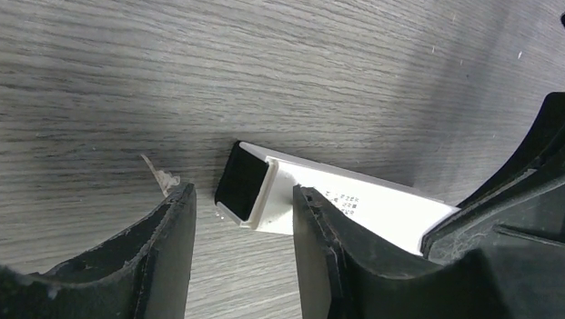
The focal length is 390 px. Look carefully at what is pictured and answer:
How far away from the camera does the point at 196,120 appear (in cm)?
14.6

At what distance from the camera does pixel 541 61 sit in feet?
1.063

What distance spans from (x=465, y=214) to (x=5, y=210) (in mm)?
197

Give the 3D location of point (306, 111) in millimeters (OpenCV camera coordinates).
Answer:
(11, -22, 180)

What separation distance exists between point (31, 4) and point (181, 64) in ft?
0.158

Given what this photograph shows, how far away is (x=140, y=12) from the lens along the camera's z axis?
0.120 metres

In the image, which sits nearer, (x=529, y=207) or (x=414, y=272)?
(x=414, y=272)

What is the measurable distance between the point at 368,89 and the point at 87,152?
137mm

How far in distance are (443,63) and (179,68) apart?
0.168 m

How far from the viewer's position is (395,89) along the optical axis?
0.216 m

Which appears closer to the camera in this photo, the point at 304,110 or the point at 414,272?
the point at 414,272

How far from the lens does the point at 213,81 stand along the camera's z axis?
145mm

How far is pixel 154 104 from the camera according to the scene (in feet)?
0.437

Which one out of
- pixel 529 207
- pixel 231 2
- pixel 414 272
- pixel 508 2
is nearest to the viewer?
pixel 414 272

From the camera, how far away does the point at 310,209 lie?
0.112m

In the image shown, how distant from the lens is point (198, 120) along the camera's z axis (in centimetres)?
14.6

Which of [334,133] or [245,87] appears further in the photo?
[334,133]

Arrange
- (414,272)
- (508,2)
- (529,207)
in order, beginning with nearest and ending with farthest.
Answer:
1. (414,272)
2. (529,207)
3. (508,2)

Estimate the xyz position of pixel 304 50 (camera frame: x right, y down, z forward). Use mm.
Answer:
(9, -47, 167)

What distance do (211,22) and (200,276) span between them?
109 millimetres

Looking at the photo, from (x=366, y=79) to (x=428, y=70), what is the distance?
54mm

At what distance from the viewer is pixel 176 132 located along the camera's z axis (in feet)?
0.466

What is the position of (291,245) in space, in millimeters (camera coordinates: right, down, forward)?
(4, 45, 208)
